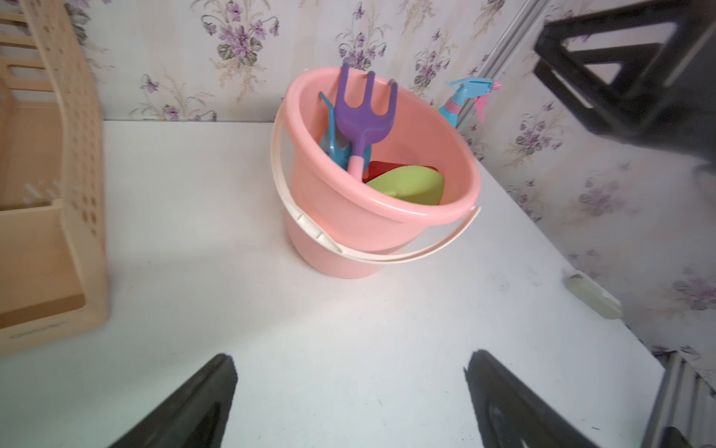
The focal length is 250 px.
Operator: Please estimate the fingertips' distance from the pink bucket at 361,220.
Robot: Roughly 130 millimeters.
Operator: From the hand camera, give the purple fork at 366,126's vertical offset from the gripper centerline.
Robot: 50 millimeters up.
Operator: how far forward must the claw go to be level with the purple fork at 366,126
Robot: Roughly 226 millimeters.
